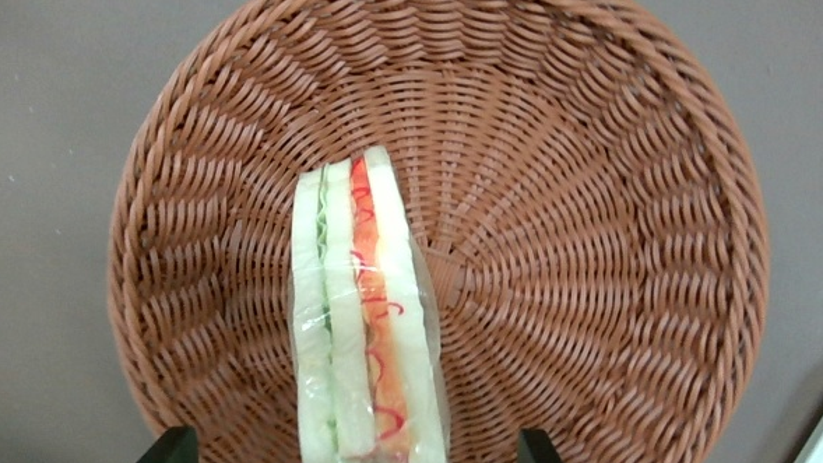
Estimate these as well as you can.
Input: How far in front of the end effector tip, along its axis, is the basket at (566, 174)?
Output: 4.7 in from the fingertips.
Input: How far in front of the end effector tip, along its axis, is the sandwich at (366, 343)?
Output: 1.6 in from the fingertips.
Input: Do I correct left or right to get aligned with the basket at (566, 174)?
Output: That's right.
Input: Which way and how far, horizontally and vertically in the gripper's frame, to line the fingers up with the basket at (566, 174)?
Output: Shift 3.7 in right and 3.1 in up.
